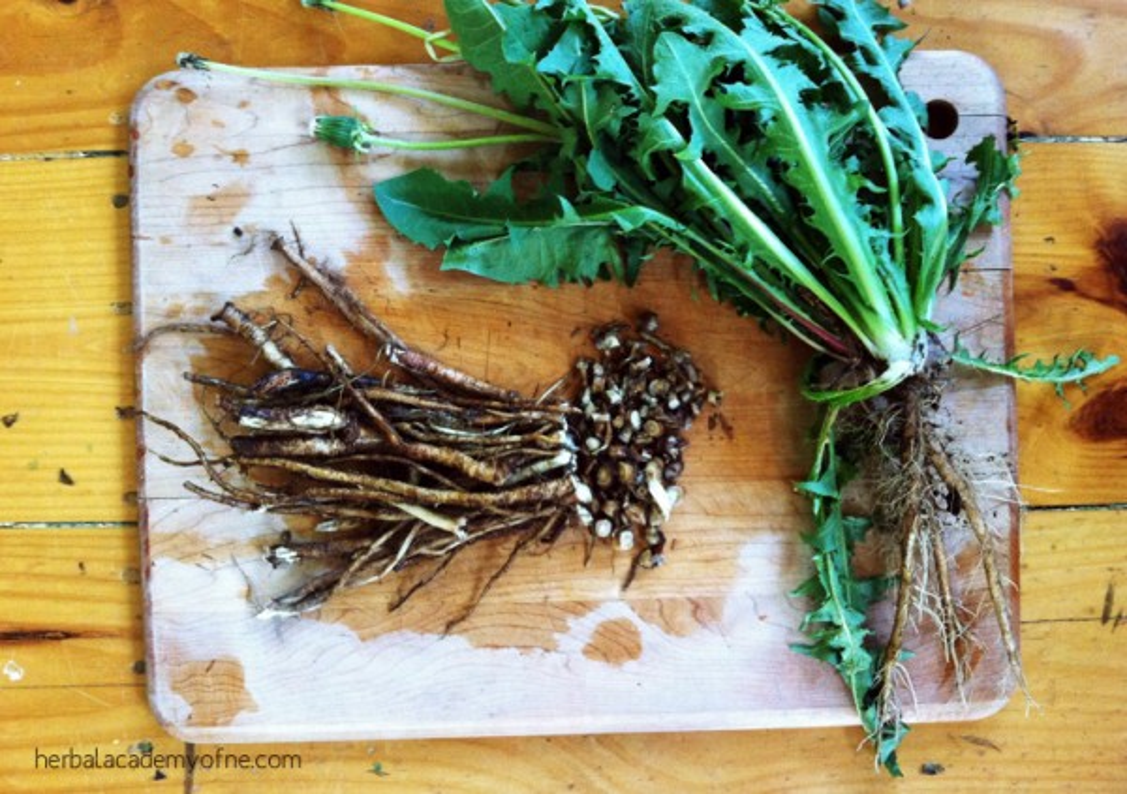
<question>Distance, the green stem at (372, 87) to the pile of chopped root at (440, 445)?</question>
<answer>0.17 meters</answer>
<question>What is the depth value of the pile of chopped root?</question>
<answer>0.58 meters</answer>
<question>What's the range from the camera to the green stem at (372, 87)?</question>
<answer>0.58 meters</answer>
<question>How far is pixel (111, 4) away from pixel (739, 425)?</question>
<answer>0.36 meters</answer>
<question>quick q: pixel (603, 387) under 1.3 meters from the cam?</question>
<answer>Yes</answer>
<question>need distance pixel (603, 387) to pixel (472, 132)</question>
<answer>0.13 meters</answer>
